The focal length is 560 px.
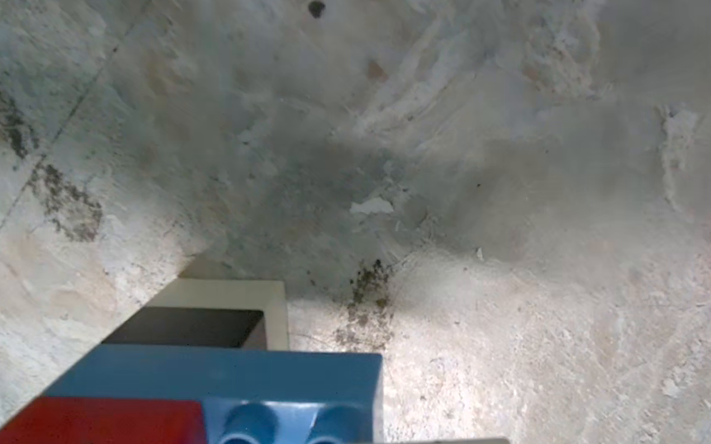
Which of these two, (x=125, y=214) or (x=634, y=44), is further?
(x=125, y=214)

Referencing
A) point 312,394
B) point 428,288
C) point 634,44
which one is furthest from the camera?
point 428,288

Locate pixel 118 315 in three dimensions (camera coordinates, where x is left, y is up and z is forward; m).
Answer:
(0.068, -0.026, 0.170)

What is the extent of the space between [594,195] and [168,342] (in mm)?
111

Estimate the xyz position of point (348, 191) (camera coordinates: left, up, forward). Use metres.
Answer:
(0.001, 0.007, 0.154)

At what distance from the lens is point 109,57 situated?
152 mm

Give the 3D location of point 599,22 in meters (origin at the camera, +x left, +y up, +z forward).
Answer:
(-0.061, 0.046, 0.136)

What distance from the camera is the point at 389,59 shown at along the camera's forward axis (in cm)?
14.4

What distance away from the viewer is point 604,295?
0.486 feet

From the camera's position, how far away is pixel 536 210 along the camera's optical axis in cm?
14.7

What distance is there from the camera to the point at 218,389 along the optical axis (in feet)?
0.359

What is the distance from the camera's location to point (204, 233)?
0.529 ft

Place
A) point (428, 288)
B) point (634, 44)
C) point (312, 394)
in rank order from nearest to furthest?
point (312, 394) < point (634, 44) < point (428, 288)

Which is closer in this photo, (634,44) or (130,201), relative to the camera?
(634,44)

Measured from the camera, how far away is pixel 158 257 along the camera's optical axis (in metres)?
0.165

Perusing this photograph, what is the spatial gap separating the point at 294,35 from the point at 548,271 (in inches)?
3.48

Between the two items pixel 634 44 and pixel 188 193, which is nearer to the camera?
pixel 634 44

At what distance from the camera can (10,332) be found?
6.94 inches

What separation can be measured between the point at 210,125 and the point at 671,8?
4.69 inches

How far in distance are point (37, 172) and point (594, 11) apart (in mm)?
151

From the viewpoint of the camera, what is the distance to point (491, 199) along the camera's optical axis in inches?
5.84

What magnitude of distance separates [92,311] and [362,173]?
0.290 feet

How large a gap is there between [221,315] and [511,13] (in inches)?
3.94
